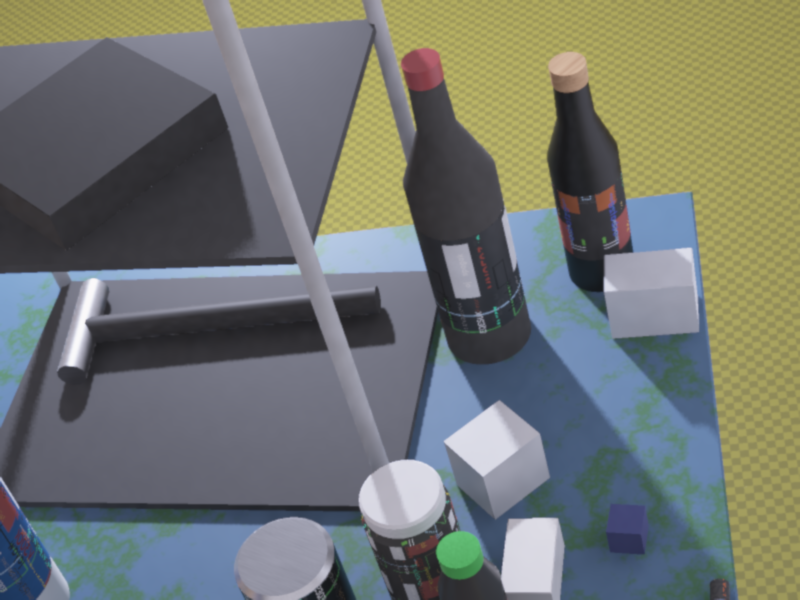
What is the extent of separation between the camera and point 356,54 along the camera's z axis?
1205mm

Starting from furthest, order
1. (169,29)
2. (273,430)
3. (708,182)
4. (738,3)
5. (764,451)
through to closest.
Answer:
1. (169,29)
2. (738,3)
3. (708,182)
4. (764,451)
5. (273,430)

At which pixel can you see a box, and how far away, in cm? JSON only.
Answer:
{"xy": [651, 293], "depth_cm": 129.4}

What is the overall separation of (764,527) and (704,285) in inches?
16.67

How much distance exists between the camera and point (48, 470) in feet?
4.462

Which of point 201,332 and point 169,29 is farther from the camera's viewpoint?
point 169,29

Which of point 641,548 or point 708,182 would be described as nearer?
point 641,548

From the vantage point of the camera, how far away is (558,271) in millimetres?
1409

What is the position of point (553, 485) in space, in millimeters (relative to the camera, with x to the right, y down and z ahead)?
(122, 148, 1243)

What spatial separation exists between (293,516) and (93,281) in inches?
13.74

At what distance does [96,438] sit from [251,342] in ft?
0.532

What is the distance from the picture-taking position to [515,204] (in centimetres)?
240.7

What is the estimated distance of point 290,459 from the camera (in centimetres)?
131.0

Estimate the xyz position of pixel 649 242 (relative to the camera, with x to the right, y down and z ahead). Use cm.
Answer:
(22.5, -5.2, 141.0)

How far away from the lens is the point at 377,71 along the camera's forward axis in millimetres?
2722

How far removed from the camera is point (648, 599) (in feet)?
3.779

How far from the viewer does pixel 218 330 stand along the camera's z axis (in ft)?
4.717

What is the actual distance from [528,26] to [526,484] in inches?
63.62
